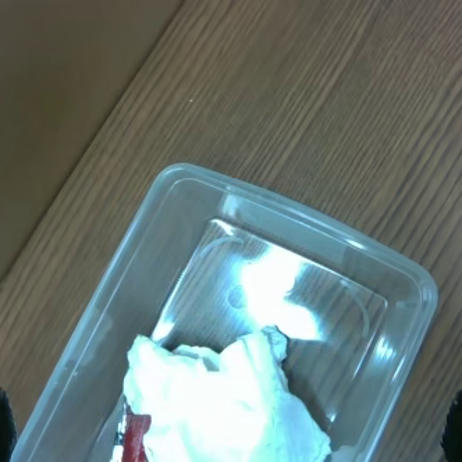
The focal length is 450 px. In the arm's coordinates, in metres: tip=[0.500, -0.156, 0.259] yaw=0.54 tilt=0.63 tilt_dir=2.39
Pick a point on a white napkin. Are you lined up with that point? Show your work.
White napkin: pixel (235, 439)
Going straight down, the gripper lands at: (295, 353)
Error right in the image ~ -0.040 m
Error up in the image ~ -0.057 m
Image right, in the arm's axes = (cos(yaw), sin(yaw)) = (cos(0.54), sin(0.54)) = (0.858, 0.514)
Image up, in the arm's axes = (-sin(yaw), cos(yaw)) = (-0.514, 0.858)
Move = error right * image right + error up * image up = -0.040 * (0.858, 0.514) + (-0.057) * (-0.514, 0.858) = (-0.005, -0.069) m
Goal = tip + move = (0.500, -0.156) + (-0.005, -0.069) = (0.495, -0.225) m
Distance to move = sqrt((-0.005)**2 + (-0.069)**2) = 0.069 m
Lined up (within 0.02 m)? 0.069 >= 0.02, so no
